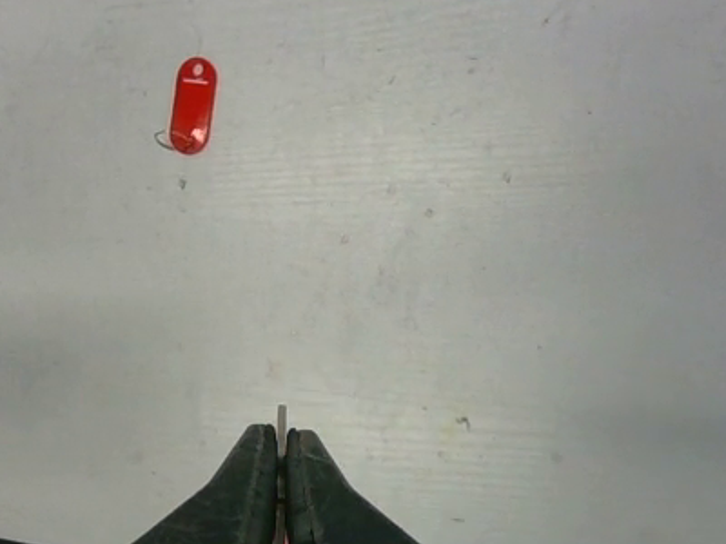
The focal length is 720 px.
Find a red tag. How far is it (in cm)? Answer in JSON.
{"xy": [195, 98], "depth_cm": 36.8}
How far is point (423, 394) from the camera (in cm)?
35.1
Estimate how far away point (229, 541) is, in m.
0.084
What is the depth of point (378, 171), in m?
0.342
